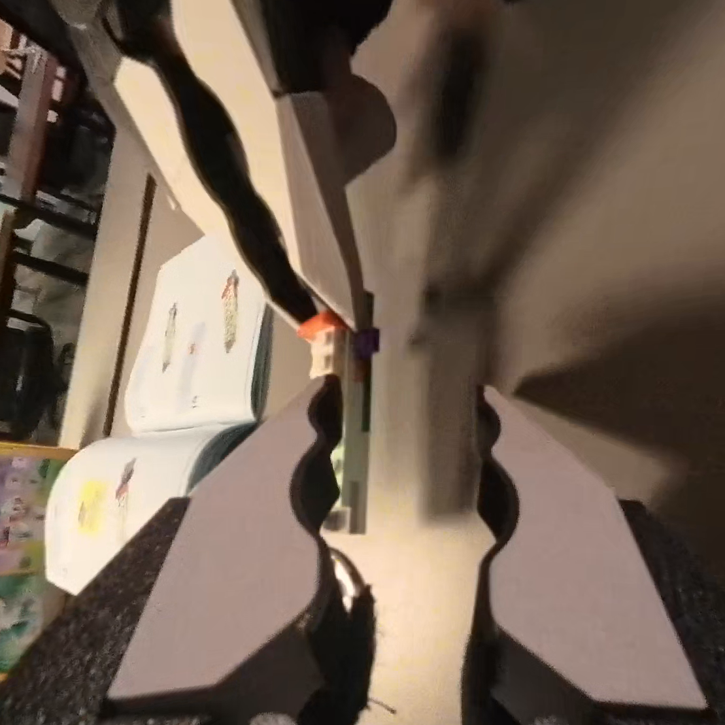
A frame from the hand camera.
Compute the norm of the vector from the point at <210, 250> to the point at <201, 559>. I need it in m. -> 0.298 m
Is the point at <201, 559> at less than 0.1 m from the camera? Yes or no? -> yes
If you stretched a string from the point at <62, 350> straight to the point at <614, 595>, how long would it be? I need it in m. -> 2.818 m
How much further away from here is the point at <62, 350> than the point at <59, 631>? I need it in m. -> 2.461 m
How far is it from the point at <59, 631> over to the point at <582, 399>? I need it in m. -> 0.121 m
